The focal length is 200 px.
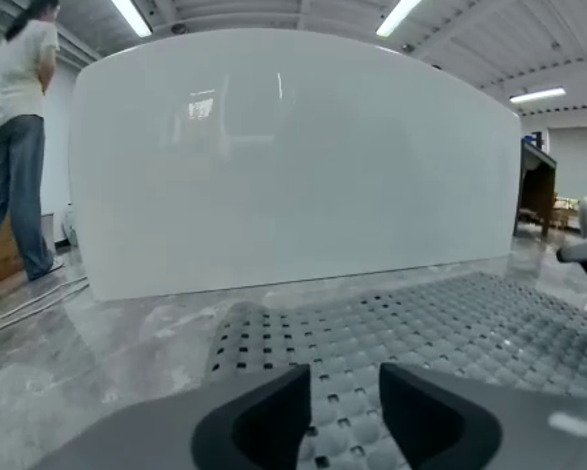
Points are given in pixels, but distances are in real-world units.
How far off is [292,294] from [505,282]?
480mm

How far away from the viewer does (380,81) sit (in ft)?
1.212

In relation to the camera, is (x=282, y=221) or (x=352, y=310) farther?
(x=282, y=221)

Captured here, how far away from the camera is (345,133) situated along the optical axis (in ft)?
1.270

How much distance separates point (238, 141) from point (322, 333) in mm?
360

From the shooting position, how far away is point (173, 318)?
300 millimetres

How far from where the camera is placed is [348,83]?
0.368 m

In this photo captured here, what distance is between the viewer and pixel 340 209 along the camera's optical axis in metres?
0.412

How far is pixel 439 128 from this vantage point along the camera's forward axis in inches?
15.55

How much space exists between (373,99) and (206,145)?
34.7 cm

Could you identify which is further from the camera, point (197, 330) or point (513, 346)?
point (197, 330)

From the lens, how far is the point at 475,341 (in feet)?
0.518

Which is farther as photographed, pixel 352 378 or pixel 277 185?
pixel 277 185

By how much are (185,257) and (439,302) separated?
488 mm

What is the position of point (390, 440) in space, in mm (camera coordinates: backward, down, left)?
(-87, 147, -61)

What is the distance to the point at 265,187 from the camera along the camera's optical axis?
39.4cm

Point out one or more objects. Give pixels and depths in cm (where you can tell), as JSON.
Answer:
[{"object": "person", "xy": [16, 127]}, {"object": "big white tub", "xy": [310, 167], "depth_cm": 39.4}]

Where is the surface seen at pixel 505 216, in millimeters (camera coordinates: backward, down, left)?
(-460, -97, -717)
